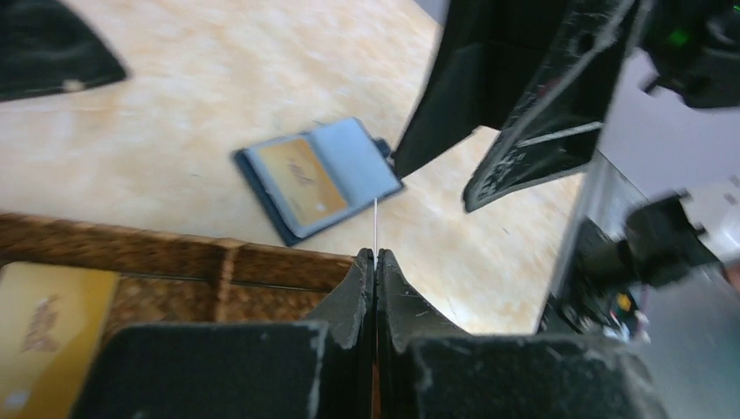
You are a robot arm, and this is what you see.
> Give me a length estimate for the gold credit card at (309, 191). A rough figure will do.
Approximately 3 in
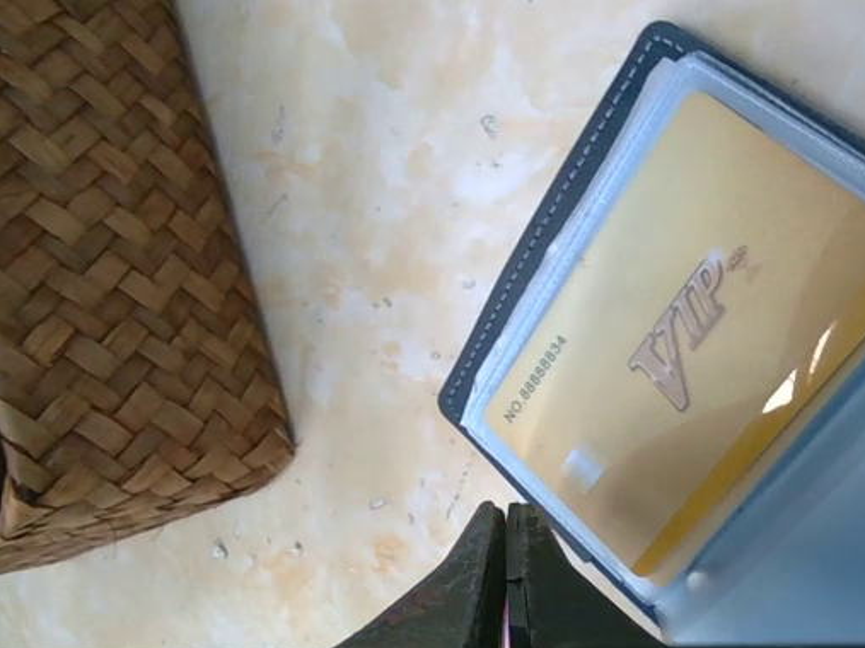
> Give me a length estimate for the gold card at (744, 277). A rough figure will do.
Approximately 3 in
